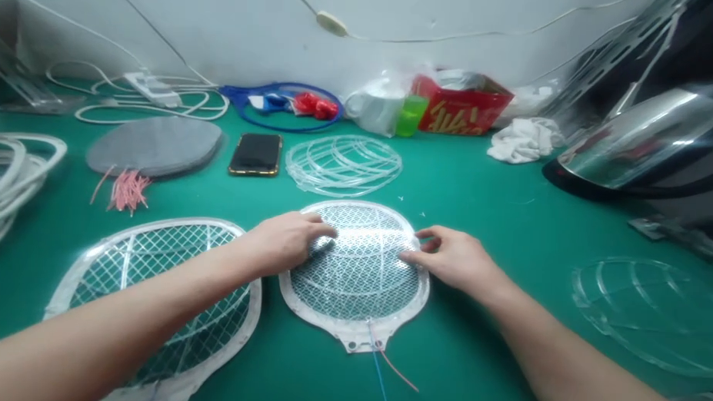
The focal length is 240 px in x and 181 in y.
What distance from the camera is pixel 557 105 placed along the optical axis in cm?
62.6

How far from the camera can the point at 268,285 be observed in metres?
0.25

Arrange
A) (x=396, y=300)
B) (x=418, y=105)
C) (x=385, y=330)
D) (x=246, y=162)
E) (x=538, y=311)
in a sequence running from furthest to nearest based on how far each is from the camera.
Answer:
(x=246, y=162), (x=418, y=105), (x=396, y=300), (x=385, y=330), (x=538, y=311)

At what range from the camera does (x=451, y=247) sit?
0.819 feet

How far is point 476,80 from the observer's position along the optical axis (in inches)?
22.85

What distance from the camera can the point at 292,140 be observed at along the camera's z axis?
476mm

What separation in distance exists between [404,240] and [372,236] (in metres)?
0.04

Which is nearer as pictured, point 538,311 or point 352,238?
point 538,311

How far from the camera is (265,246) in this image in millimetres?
203

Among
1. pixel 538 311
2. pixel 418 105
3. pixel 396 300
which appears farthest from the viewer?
pixel 418 105

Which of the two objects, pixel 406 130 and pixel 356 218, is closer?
pixel 356 218

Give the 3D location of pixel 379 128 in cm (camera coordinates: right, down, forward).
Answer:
(4.9, -20.5, 54.5)

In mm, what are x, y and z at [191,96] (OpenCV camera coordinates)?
(-423, -350, 631)

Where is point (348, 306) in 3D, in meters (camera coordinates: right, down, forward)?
(-0.009, 0.150, 0.245)

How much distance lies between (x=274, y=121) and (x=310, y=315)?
51.5 centimetres

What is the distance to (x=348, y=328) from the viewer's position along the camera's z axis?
22.7cm

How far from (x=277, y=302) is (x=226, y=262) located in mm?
96

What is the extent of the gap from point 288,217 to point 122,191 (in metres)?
0.25

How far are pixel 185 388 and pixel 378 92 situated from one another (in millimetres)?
607

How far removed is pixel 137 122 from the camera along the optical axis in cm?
43.4

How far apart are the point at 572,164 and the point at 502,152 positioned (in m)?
0.13

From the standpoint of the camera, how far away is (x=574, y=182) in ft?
1.62

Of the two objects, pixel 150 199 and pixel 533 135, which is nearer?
pixel 150 199
